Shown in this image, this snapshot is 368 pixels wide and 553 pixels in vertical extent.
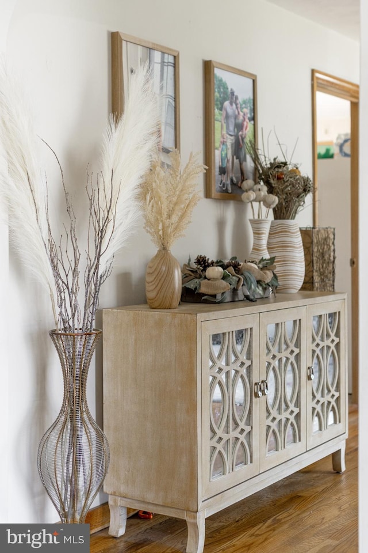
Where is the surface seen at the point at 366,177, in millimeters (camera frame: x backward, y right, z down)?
(-1188, 328, -177)

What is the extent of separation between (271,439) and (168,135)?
53.7 inches

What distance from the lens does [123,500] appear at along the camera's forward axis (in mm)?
2463

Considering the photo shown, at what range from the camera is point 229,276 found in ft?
8.86

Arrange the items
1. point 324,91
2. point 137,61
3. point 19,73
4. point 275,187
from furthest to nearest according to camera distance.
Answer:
point 324,91, point 275,187, point 137,61, point 19,73

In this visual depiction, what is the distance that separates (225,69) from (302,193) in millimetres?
728

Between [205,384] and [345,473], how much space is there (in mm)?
1286

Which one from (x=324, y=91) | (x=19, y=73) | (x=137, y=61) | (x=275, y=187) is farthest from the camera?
(x=324, y=91)

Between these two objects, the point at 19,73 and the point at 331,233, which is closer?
the point at 19,73

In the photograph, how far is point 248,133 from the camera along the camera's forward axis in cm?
341

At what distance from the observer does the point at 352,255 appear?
15.7 feet

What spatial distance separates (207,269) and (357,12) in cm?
211

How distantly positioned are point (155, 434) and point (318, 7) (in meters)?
2.60

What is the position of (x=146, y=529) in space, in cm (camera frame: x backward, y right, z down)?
(-256, -15, 98)

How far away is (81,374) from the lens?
225 cm

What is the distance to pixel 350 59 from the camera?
4.44m

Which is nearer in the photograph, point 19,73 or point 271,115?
point 19,73

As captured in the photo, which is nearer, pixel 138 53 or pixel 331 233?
pixel 138 53

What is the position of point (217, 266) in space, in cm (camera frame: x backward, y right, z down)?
(-276, 14, -4)

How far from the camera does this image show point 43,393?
237 cm

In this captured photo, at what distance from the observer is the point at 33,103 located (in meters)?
2.29

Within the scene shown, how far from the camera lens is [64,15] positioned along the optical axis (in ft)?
8.02

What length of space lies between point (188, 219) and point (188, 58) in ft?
3.18
